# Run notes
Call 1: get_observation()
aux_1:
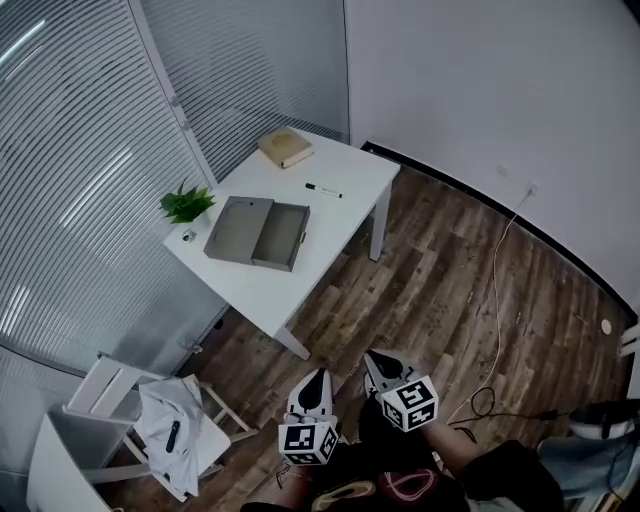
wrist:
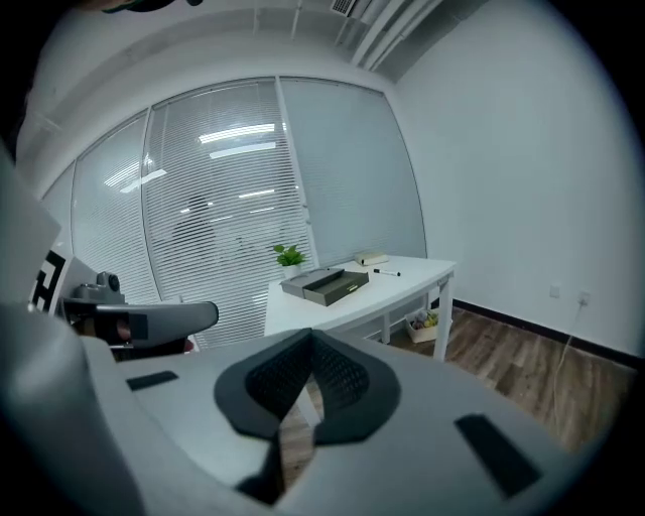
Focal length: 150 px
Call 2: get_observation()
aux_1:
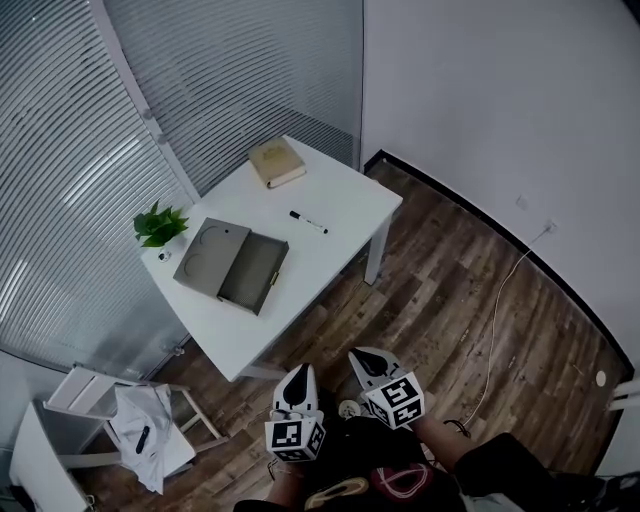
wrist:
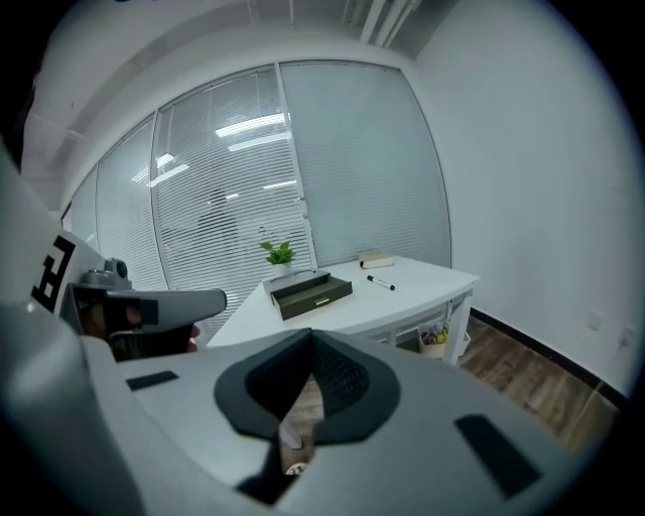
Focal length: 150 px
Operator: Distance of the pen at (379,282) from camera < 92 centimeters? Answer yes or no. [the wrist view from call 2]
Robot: yes
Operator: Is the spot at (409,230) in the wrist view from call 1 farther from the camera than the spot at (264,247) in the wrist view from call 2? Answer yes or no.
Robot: yes
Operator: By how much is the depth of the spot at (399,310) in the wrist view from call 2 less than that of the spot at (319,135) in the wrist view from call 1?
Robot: 61.9 centimeters
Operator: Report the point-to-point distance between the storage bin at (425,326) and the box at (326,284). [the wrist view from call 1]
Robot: approx. 106.0 centimeters
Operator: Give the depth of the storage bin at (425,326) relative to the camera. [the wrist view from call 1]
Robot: approx. 104.7 centimeters
